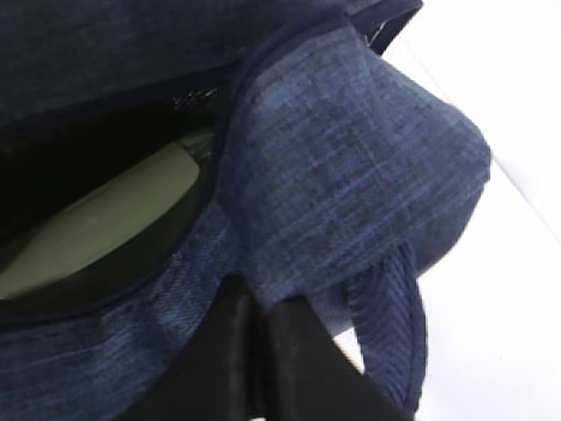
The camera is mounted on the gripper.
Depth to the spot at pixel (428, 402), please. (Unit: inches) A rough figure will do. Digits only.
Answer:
15
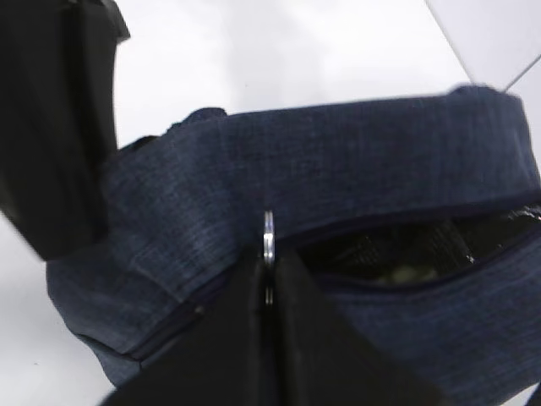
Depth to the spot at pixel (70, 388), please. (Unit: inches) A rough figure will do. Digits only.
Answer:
10
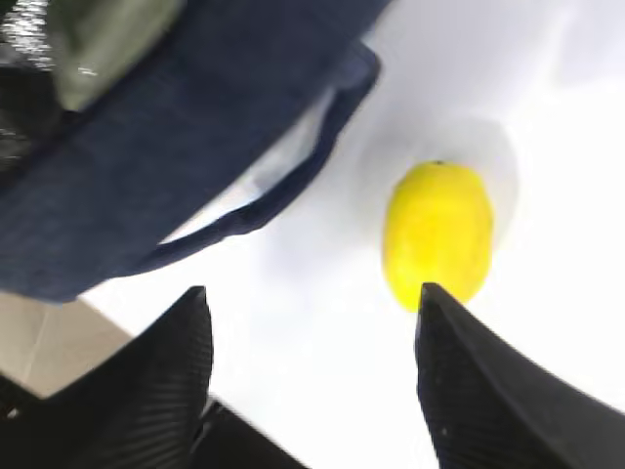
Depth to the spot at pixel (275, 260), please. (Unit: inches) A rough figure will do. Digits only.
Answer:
13
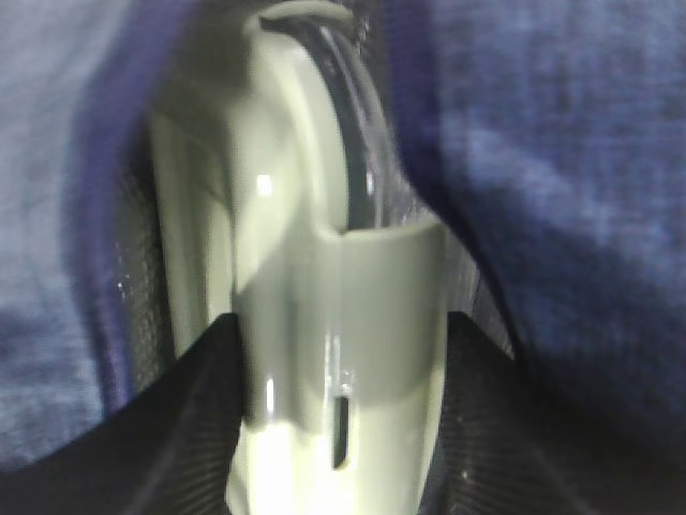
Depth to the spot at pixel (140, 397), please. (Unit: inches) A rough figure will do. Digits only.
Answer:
3
